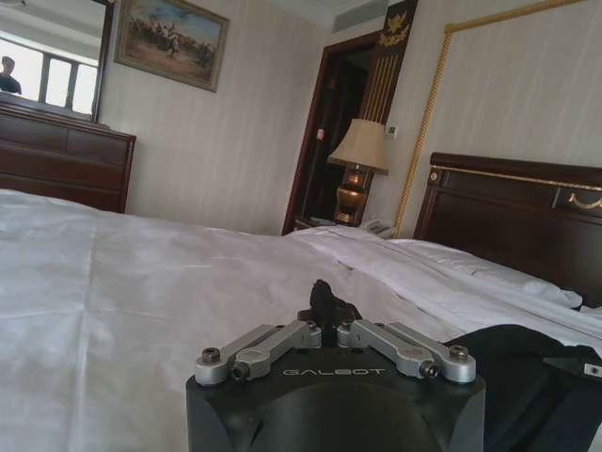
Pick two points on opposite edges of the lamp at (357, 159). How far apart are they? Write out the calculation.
True size ~ 63.4 cm
Edge pixels: (353, 119), (362, 210)
Size in pixels = sqrt((362 - 353)**2 + (210 - 119)**2) = 91 px
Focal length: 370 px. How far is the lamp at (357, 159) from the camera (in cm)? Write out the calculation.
Depth = focal length * true size / size in pixels = 370 * 63.4 / 91 = 257.8 cm
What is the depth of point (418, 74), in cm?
251.9
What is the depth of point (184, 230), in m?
1.258
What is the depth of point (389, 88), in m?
2.713
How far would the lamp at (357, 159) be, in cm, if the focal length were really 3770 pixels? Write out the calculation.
Depth = focal length * true size / size in pixels = 3770 * 63.4 / 91 = 2626.6 cm
